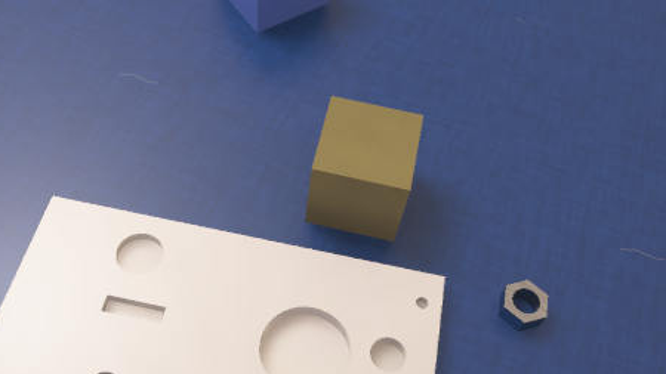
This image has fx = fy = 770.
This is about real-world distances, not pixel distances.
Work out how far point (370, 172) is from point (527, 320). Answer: 4 in
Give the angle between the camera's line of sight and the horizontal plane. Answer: 55 degrees
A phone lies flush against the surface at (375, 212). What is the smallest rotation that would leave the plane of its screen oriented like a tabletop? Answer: 90 degrees
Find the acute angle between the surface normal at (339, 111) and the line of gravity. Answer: 0 degrees
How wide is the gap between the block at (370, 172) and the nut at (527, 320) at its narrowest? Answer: 2 in
